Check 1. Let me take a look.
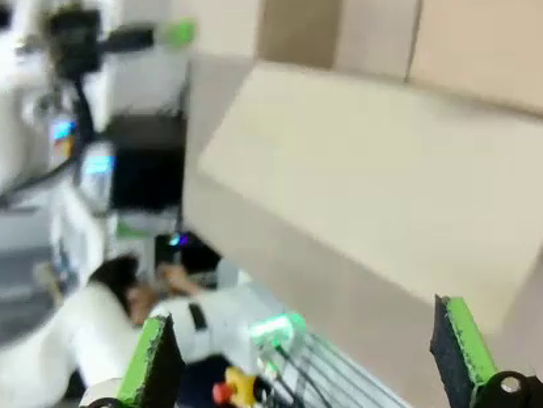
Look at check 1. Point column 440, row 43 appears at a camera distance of 27.6 cm.
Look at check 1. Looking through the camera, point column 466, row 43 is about 26.1 cm away.
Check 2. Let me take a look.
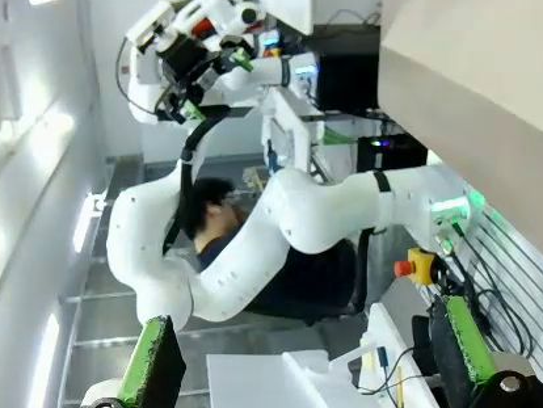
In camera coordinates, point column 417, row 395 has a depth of 86.5 cm.
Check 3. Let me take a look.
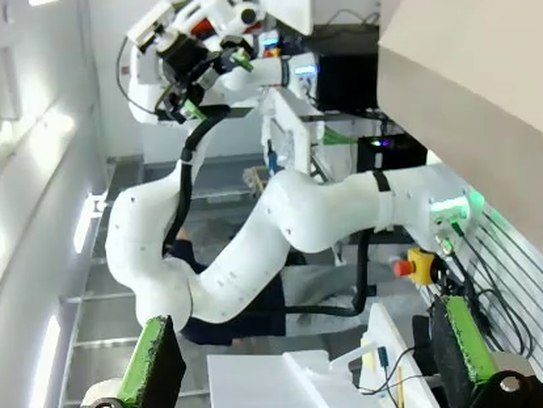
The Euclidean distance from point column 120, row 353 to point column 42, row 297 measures 88.1 cm.
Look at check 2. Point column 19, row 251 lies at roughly 348.2 cm from the camera.
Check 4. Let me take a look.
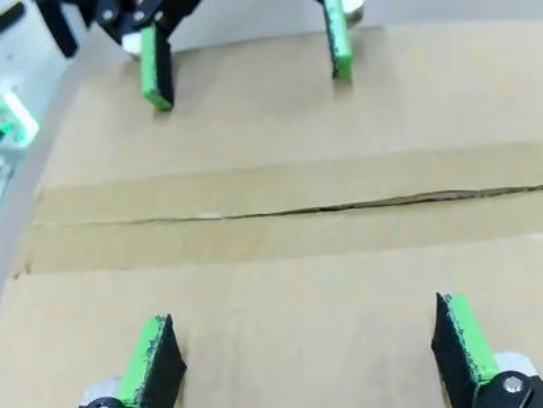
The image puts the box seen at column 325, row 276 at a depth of 16.6 cm.
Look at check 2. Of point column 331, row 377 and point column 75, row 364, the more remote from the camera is point column 75, row 364.
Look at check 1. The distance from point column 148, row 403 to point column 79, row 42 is 46.4 cm.
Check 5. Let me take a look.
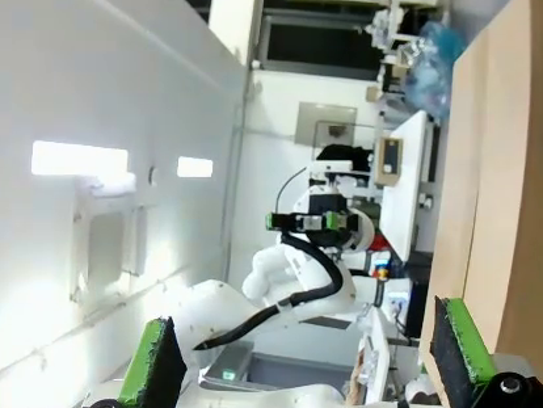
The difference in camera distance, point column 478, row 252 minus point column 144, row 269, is -400.8 cm.
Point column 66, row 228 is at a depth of 305.9 cm.
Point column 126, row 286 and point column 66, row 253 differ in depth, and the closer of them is point column 66, row 253.
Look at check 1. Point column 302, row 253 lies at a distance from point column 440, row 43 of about 36.9 cm.
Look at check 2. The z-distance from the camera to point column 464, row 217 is 80.1 cm.
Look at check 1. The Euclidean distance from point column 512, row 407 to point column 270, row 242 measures 57.3 cm.
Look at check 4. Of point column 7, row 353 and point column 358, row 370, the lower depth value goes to point column 358, row 370.
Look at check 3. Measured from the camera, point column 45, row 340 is 367.3 cm away.
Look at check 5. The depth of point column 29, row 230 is 262.4 cm.
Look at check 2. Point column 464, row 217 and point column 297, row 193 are 30.4 cm apart.
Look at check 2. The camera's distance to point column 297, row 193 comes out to 83.5 cm.
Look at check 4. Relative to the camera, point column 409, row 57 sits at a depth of 23.8 cm.
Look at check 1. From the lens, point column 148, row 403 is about 11.2 cm away.
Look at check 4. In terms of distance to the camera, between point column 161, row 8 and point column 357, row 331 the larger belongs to point column 161, row 8.
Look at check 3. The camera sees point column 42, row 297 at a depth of 381.7 cm.
